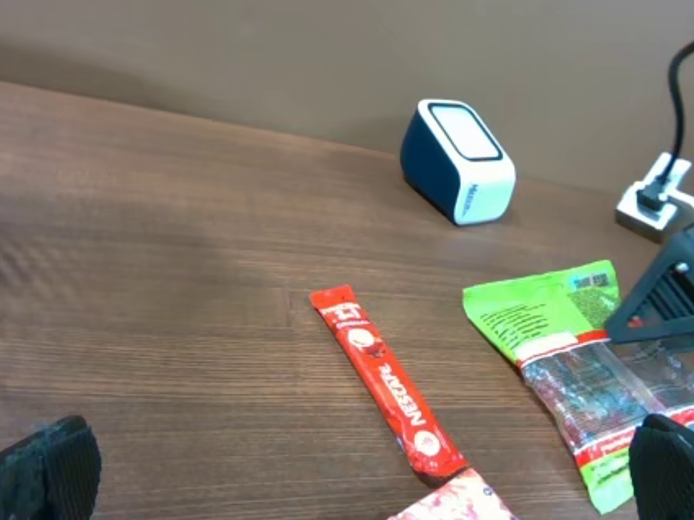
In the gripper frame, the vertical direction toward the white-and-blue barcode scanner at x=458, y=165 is down.
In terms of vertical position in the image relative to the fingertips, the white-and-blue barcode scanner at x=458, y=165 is further up.
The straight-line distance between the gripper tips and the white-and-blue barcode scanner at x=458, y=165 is 17.7 in.
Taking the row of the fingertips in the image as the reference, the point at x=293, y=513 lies below it.
